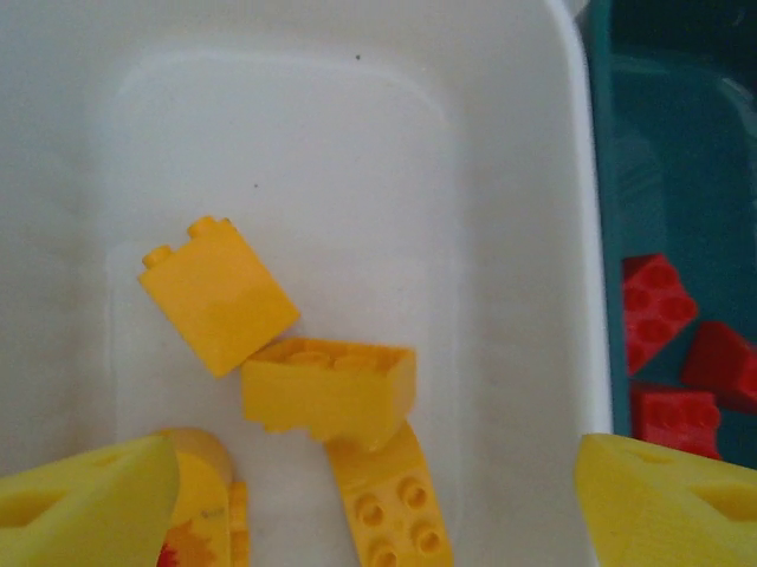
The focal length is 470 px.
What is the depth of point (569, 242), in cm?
14.2
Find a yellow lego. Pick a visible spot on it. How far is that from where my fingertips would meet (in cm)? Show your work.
Where the fingertips would meet: pixel (375, 460), depth ≈ 9.3 cm
Yellow lego: pixel (211, 286), depth ≈ 13.8 cm
Ahead = object depth - fingertip depth = 13.8 - 9.3 = 4.5 cm
Right of the fingertips ≈ -4.9 cm
Down from the fingertips ≈ -3.5 cm
Total distance = sqrt(ahead^2 + right^2 + down^2) = sqrt(4.5^2 + (-4.9)^2 + (-3.5)^2) = 7.5 cm
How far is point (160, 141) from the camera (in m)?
0.169
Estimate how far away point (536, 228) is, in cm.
15.6
